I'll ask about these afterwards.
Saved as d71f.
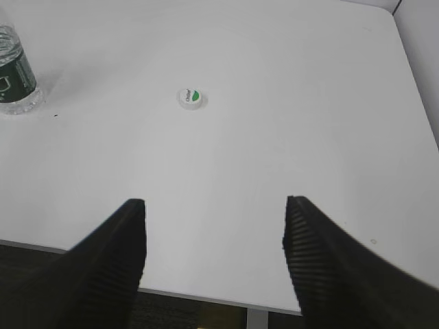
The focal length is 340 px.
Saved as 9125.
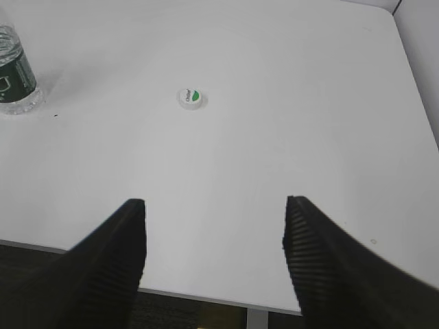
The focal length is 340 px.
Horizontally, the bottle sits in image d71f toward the left.
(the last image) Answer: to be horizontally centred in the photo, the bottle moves right.
